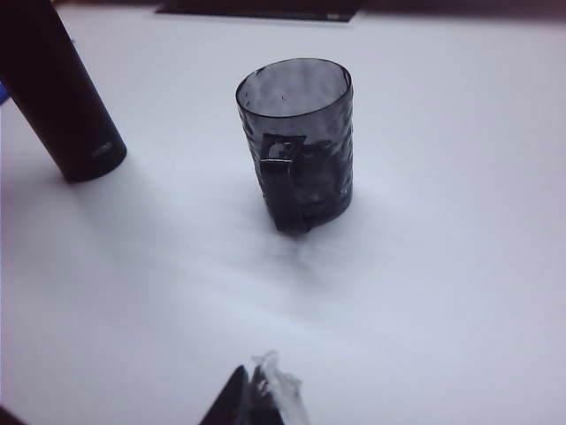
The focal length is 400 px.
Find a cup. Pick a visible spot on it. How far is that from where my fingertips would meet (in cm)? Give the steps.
Where the fingertips would meet: pixel (250, 368), depth ≈ 9.6 cm
Cup: pixel (294, 102), depth ≈ 31.0 cm
Ahead = object depth − fingertip depth = 31.0 − 9.6 = 21.4 cm
Right of the fingertips ≈ 1.4 cm
Down from the fingertips ≈ -12.1 cm
Straight-line distance = √(ahead² + right² + down²) = √(21.4² + 1.4² + (-12.1)²) = 24.6 cm
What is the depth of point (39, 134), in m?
0.358
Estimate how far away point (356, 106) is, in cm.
41.4
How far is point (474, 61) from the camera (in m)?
0.446
